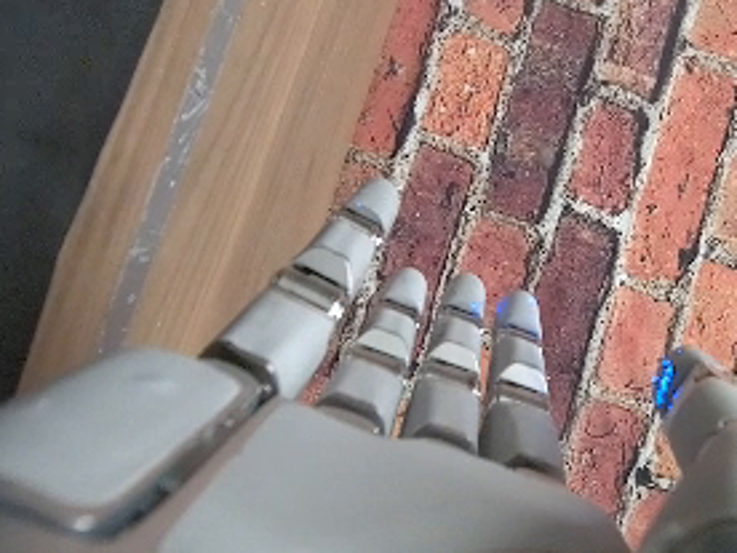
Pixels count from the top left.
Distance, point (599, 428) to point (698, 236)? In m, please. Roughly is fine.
0.18 m
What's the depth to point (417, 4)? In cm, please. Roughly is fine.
53 cm
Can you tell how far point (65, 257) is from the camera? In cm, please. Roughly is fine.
21 cm
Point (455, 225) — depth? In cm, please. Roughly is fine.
51 cm
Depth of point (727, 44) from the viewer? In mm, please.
484 mm
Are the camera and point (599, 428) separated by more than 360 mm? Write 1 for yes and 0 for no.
1
